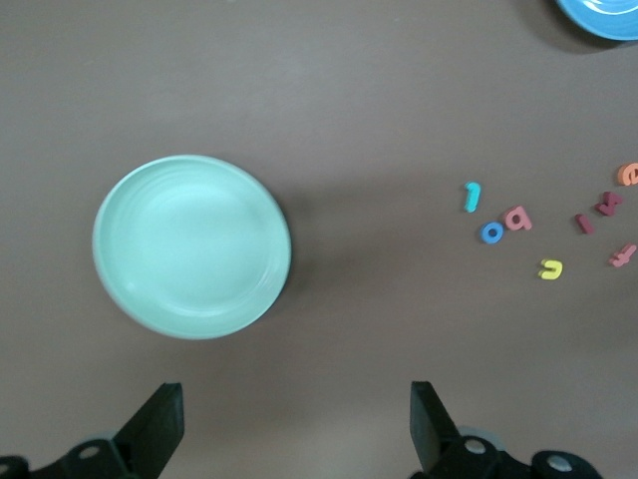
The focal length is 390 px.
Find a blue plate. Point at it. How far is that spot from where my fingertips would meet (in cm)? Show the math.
Where the fingertips would meet: at (297, 390), depth ≈ 16.4 cm
Blue plate: at (191, 237), depth ≈ 41.6 cm
Ahead = object depth - fingertip depth = 41.6 - 16.4 = 25.2 cm
Right of the fingertips ≈ -13.0 cm
Down from the fingertips ≈ -7.0 cm
Distance = sqrt(ahead^2 + right^2 + down^2) = sqrt(25.2^2 + (-13.0)^2 + (-7.0)^2) = 29.2 cm
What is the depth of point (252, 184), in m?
0.39
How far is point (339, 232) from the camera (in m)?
0.43
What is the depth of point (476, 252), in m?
0.46
